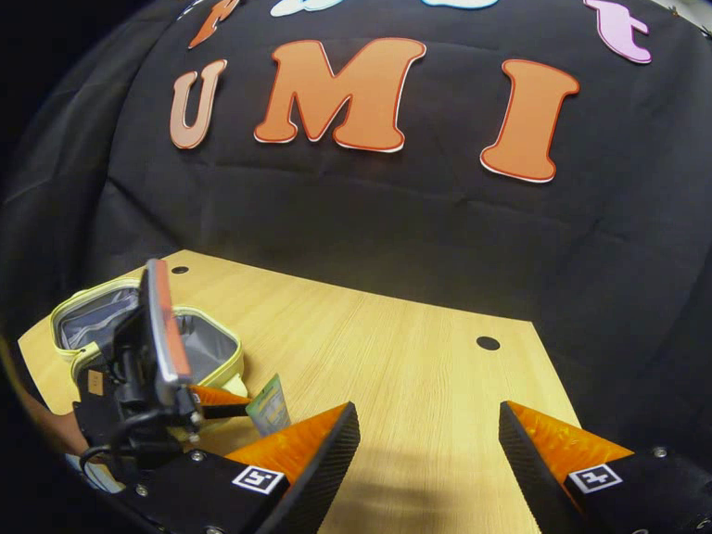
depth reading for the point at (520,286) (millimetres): 556
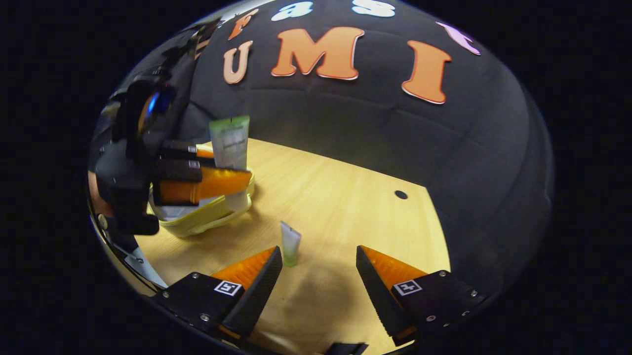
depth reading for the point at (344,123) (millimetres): 515
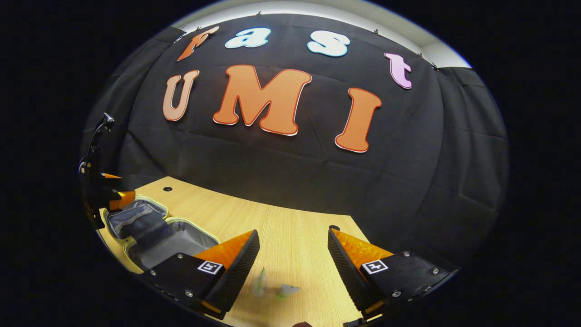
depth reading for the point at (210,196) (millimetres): 569
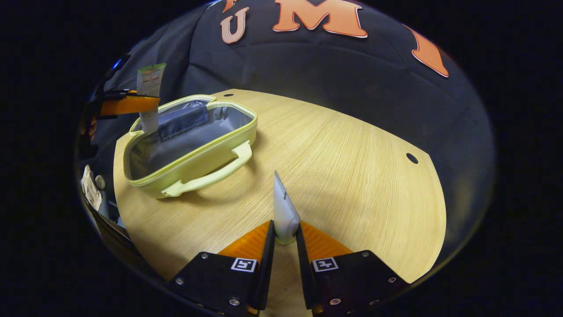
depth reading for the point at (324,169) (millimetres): 245
